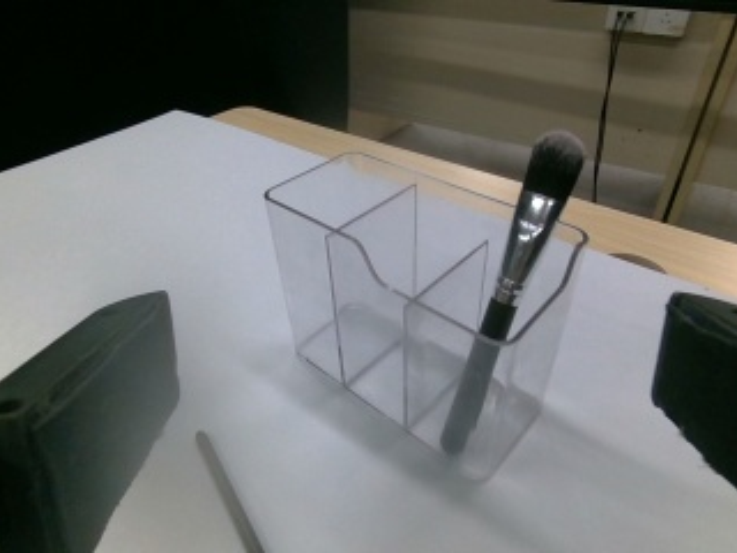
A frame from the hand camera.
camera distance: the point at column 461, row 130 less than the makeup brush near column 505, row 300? Nope.
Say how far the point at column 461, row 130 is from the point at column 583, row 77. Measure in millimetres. 403 millimetres.
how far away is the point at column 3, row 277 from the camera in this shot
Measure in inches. 14.0 inches.
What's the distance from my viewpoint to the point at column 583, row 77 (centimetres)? 129.4 centimetres.
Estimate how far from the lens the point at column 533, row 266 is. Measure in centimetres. 19.7 centimetres.
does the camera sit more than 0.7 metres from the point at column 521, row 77 Yep.
